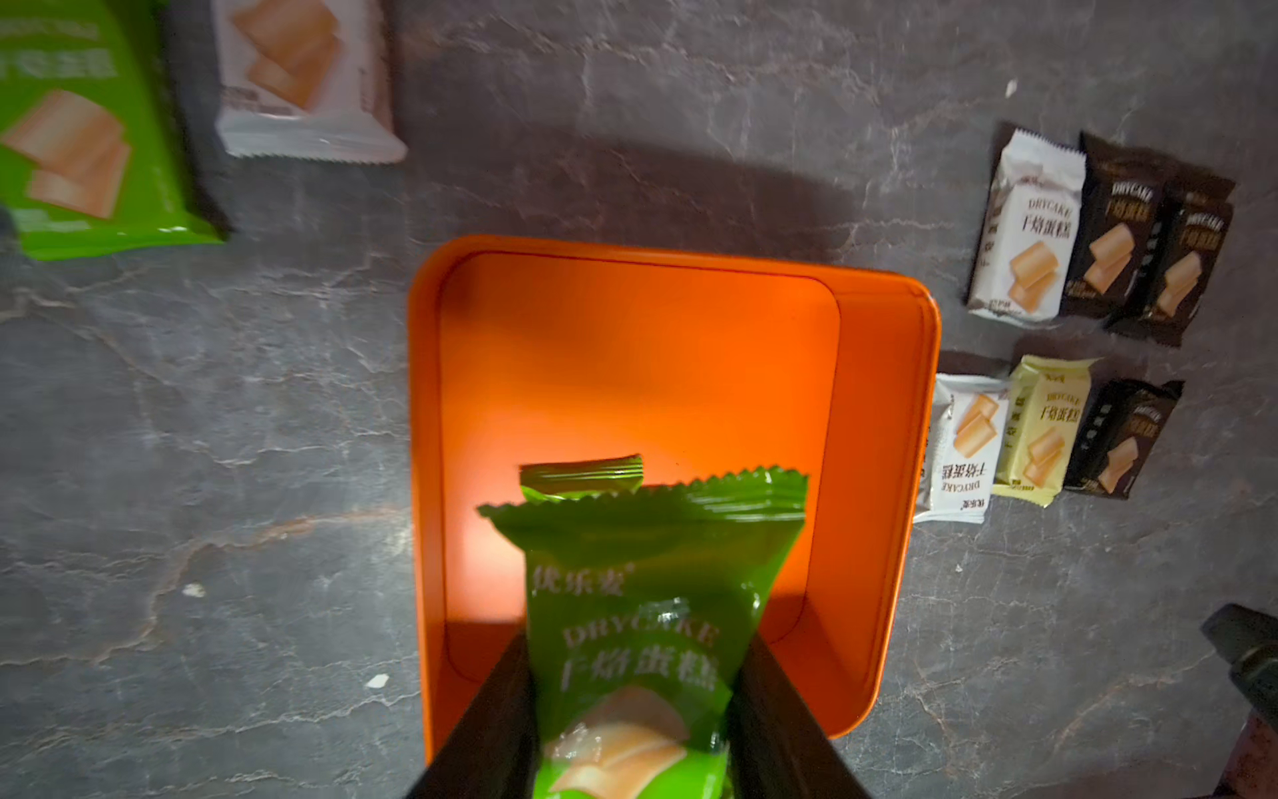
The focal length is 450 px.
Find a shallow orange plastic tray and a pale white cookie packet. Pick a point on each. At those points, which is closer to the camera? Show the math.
Shallow orange plastic tray: pixel (721, 364), depth: about 21.1 cm
Pale white cookie packet: pixel (969, 401), depth: about 23.7 cm
Compare the depths: 21.1 < 23.7
Closer: shallow orange plastic tray
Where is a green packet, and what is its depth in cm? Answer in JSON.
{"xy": [108, 164], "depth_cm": 13.7}
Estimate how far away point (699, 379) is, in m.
0.21
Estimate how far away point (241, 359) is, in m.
0.17
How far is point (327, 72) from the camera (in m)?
0.15
